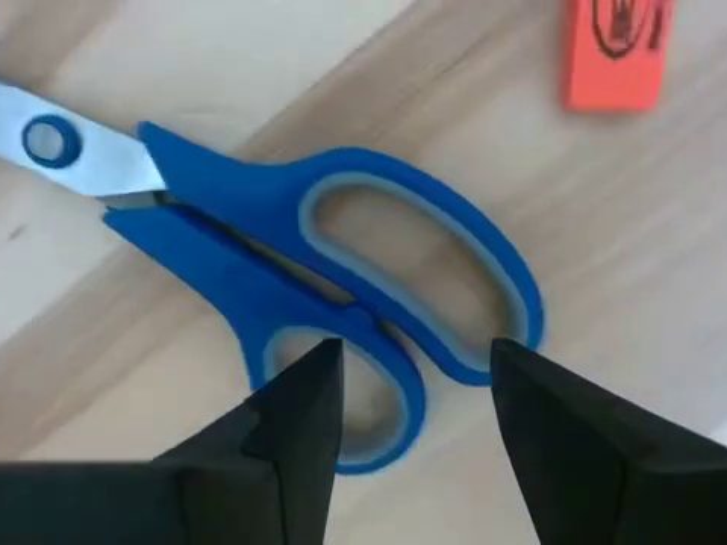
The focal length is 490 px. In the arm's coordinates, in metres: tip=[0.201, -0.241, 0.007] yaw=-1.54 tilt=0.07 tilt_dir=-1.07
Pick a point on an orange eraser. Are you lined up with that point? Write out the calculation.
Orange eraser: pixel (605, 76)
Where the gripper would land: (417, 353)
Error right in the image ≈ 0.044 m
Error up in the image ≈ 0.062 m
Image right, in the arm's axes = (cos(yaw), sin(yaw)) = (cos(-1.54), sin(-1.54)) = (0.031, -1.000)
Image up, in the arm's axes = (-sin(yaw), cos(yaw)) = (1.000, 0.031)
Move = error right * image right + error up * image up = 0.044 * (0.031, -1.000) + 0.062 * (1.000, 0.031) = (0.063, -0.042) m
New position = tip + move = (0.201, -0.241) + (0.063, -0.042) = (0.264, -0.283) m
Length of the move = sqrt(0.063^2 + (-0.042)^2) = 0.076 m
Lined up (within 0.02 m)? 0.076 >= 0.02, so no
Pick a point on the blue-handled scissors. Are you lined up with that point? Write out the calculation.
Blue-handled scissors: pixel (255, 197)
Where the gripper would land: (417, 353)
Error right in the image ≈ -0.035 m
Error up in the image ≈ 0.036 m
Image right, in the arm's axes = (cos(yaw), sin(yaw)) = (cos(-1.54), sin(-1.54)) = (0.031, -1.000)
Image up, in the arm's axes = (-sin(yaw), cos(yaw)) = (1.000, 0.031)
Move = error right * image right + error up * image up = -0.035 * (0.031, -1.000) + 0.036 * (1.000, 0.031) = (0.035, 0.036) m
New position = tip + move = (0.201, -0.241) + (0.035, 0.036) = (0.236, -0.205) m
Length of the move = sqrt(0.035^2 + 0.036^2) = 0.050 m
Lined up (within 0.02 m)? 0.050 >= 0.02, so no
